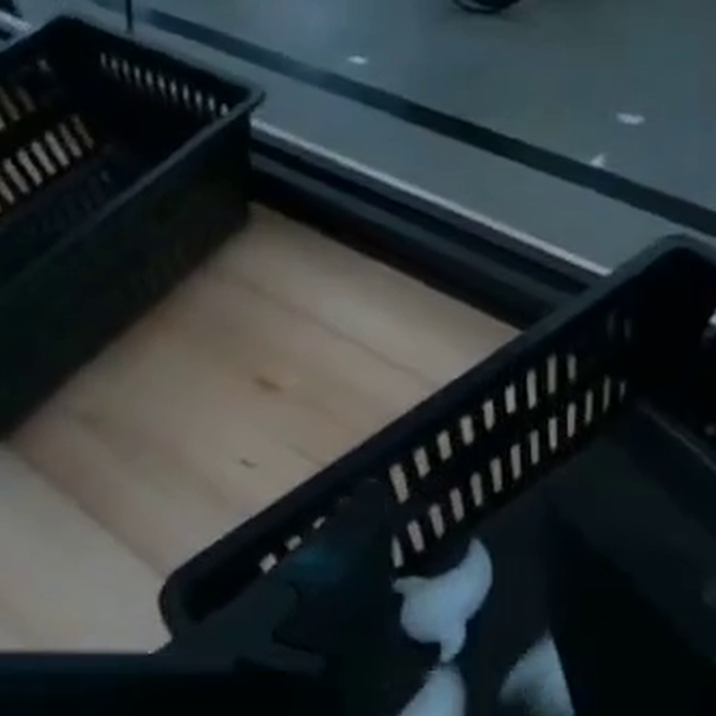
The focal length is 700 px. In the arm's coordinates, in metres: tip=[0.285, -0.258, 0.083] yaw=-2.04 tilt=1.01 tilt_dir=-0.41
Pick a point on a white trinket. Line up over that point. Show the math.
White trinket: at (444, 598)
Going straight down, the gripper lands at: (468, 665)
Offset right in the picture ~ -0.005 m
Offset up in the picture ~ 0.014 m
Picture right, in the arm's axes = (cos(yaw), sin(yaw)) = (cos(-2.04), sin(-2.04)) = (-0.452, -0.892)
Picture up, in the arm's axes = (-sin(yaw), cos(yaw)) = (0.892, -0.452)
Move = offset right * picture right + offset up * picture up = -0.005 * (-0.452, -0.892) + 0.014 * (0.892, -0.452) = (0.015, -0.002) m
Target = tip + move = (0.285, -0.258) + (0.015, -0.002) = (0.300, -0.260) m
Length of the move = sqrt(0.015**2 + (-0.002)**2) = 0.015 m
Lined up before the move (within 0.02 m)? 0.015 < 0.02, so yes
